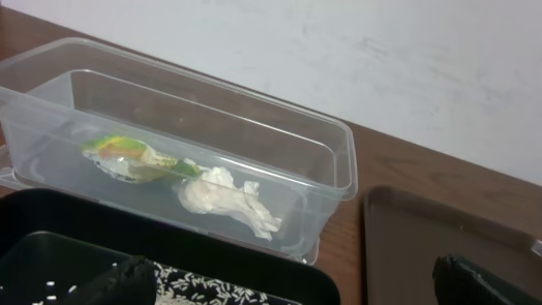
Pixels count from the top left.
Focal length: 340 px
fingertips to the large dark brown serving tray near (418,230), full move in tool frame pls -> 15.9 cm to the right, then 20.3 cm down, then 26.9 cm forward
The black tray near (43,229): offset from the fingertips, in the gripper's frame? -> 20.3 cm to the left, then 10.2 cm down, then 14.5 cm forward
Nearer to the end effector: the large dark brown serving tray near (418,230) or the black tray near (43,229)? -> the black tray
